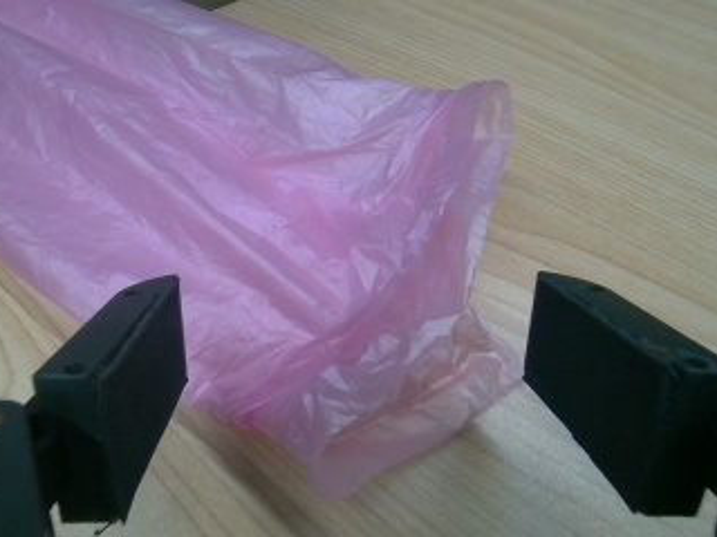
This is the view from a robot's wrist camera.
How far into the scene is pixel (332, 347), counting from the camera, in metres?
0.094 metres
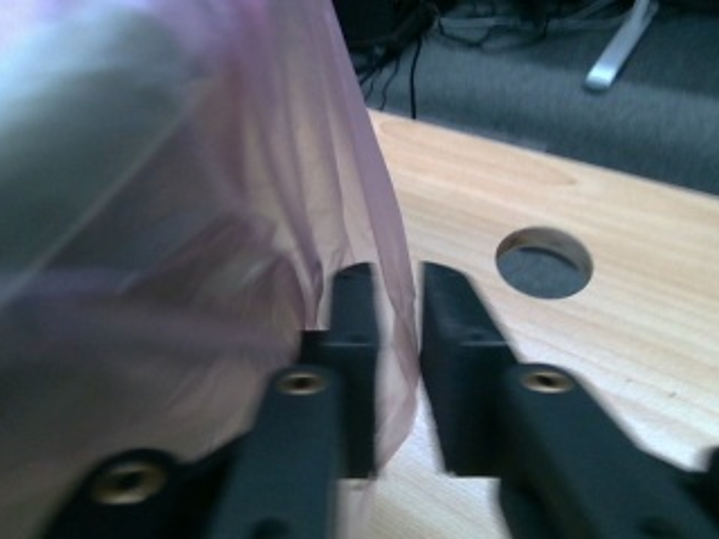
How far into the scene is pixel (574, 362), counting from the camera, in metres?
0.224 metres
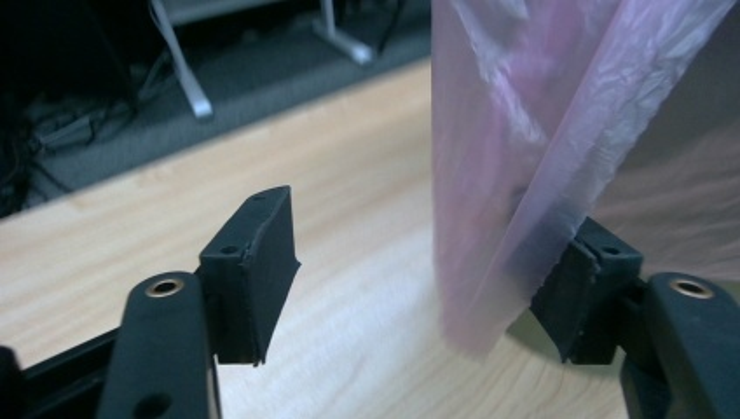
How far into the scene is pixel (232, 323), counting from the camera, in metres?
0.077 metres
